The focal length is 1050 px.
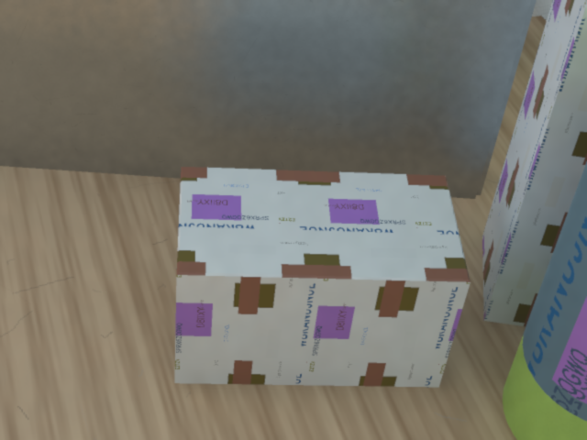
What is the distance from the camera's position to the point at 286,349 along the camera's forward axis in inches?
18.42

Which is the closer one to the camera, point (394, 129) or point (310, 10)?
point (310, 10)

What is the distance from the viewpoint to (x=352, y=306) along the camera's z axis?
45.0 centimetres

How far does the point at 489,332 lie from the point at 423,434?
7.4 cm

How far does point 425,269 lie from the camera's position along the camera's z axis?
445 millimetres

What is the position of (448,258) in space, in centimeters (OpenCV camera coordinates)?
(6.6, 1.7, 45.0)

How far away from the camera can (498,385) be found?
497 millimetres

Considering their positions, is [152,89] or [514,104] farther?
[514,104]

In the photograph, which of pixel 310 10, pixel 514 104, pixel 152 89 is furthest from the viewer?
pixel 514 104

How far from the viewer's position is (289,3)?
1.658ft

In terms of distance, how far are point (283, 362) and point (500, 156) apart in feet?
0.721

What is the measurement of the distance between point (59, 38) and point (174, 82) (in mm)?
61

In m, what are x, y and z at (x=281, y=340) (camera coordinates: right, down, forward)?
(-0.005, 0.053, 0.463)

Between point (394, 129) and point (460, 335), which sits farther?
point (394, 129)

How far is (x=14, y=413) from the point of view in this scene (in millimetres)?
462

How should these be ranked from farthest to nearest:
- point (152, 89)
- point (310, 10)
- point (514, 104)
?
1. point (514, 104)
2. point (152, 89)
3. point (310, 10)

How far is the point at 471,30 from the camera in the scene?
0.515 metres

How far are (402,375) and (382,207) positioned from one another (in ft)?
0.259

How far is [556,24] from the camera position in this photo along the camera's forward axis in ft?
1.483

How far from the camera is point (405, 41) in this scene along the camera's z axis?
0.520 metres

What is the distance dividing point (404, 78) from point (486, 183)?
100 millimetres

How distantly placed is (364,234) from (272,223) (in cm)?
4.0

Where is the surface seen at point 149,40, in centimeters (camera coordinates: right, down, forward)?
(-7.1, -8.9, 52.1)
